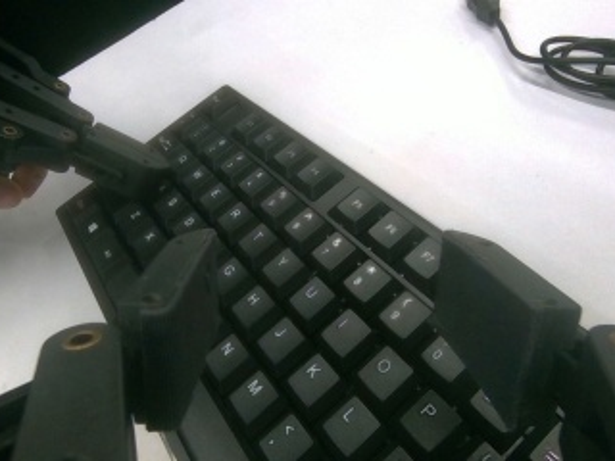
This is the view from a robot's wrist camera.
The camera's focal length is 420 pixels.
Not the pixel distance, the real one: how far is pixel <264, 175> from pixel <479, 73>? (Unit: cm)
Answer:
13.8
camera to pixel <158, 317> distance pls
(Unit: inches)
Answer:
2.5
